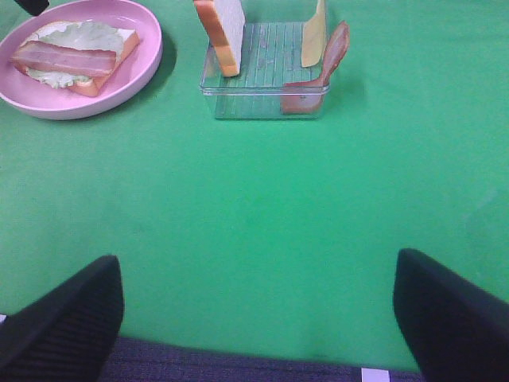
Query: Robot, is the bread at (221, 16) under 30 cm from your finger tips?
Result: No
